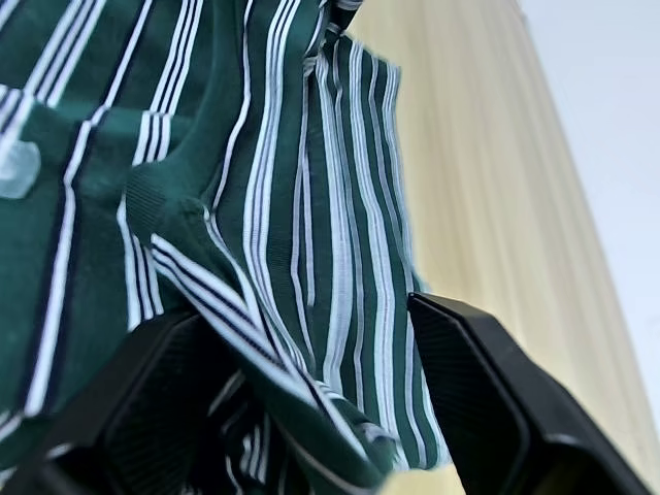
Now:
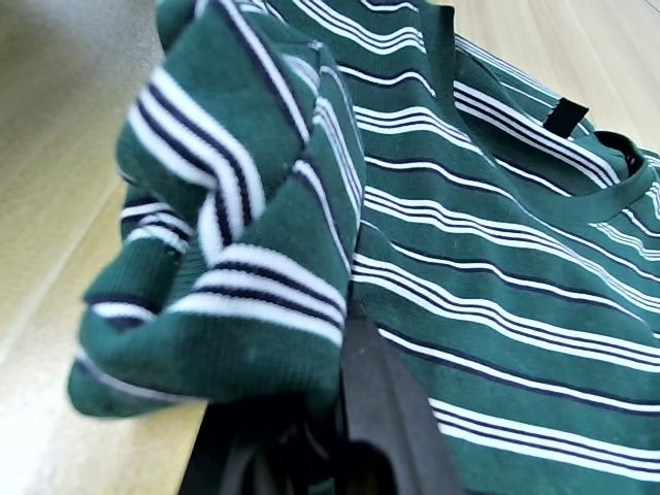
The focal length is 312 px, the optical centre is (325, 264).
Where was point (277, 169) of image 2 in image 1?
moved
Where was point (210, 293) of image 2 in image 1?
out of view
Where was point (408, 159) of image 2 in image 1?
out of view
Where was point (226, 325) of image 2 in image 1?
moved
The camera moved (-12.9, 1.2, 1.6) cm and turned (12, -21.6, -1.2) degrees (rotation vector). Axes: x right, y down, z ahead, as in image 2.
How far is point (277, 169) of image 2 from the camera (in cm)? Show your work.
Match in image 1: it moved, so can't triangulate
Depth by eye ≈ 6.6 cm
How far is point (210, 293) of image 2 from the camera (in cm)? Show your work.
Match in image 1: out of view, so can't triangulate
Depth by eye ≈ 5.6 cm
